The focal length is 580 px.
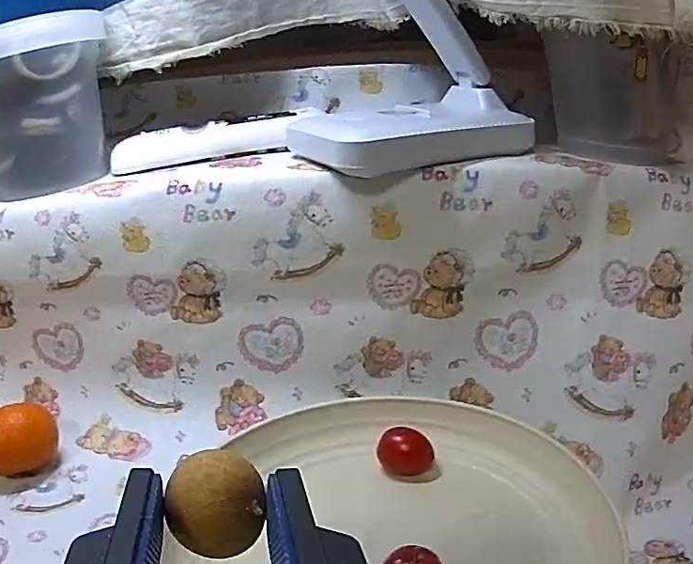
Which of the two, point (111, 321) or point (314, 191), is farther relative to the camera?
point (111, 321)

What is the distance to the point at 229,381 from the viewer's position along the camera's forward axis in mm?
324

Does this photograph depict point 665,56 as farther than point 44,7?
No

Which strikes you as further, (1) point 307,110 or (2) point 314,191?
(1) point 307,110

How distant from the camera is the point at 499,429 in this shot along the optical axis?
0.925 feet

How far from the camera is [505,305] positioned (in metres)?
0.31

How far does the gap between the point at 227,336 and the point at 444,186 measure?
0.472ft

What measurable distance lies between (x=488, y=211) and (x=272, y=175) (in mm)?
113

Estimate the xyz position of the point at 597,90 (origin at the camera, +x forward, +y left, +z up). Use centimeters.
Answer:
(29.9, -14.9, 11.0)

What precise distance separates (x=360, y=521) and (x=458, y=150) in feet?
0.62

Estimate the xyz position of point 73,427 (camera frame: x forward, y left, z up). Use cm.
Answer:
(31.8, 16.6, -8.9)

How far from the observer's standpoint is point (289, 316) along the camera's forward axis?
1.026ft

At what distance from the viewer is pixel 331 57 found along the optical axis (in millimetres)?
400

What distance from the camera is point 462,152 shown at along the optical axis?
0.966ft

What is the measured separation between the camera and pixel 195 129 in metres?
0.34

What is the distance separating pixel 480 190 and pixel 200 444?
0.21 metres

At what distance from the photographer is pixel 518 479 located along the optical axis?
0.26 metres

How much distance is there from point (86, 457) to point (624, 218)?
33.5cm

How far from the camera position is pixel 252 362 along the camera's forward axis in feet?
1.05

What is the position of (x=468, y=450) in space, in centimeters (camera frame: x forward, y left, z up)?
(28.4, -6.5, -8.4)

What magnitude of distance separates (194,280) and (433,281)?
0.13 meters
